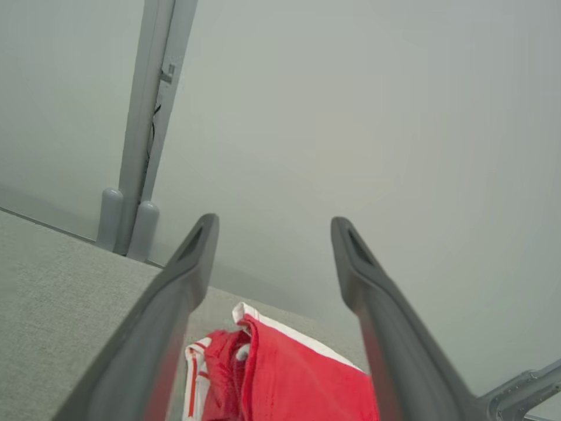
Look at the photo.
Input: Judging from the image, how far is the spot at pixel (268, 225) from the garment @ (289, 374)?
Output: Estimated: 38.2 cm.
Input: How far does the camera sit from the spot at pixel (4, 135)?
Output: Around 49.2 cm.
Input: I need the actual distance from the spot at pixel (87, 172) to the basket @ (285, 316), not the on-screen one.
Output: I can't see the basket here.
Input: Is the pale wall panel @ (429, 116) less than 20 cm from the camera? Write 1 for yes and 0 for no.
Output: 0
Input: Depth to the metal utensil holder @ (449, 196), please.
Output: This image doesn't seem to have a metal utensil holder in it.
